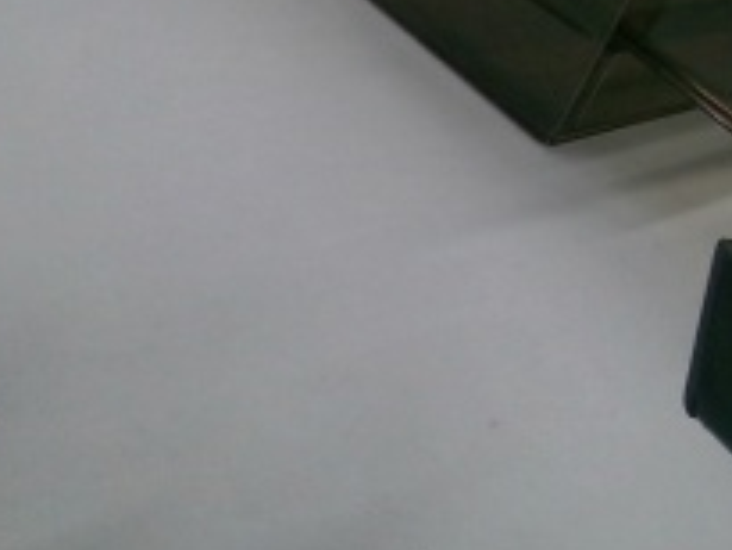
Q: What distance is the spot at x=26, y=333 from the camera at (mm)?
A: 146 millimetres
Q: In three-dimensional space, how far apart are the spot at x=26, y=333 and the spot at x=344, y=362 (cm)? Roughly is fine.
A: 7 centimetres
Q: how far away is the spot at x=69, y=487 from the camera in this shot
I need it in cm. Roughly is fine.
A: 13 centimetres
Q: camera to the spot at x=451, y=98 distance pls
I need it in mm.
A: 263 millimetres
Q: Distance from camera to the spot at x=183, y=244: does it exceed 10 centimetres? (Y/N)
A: Y
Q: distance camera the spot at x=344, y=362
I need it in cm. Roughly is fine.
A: 16 centimetres
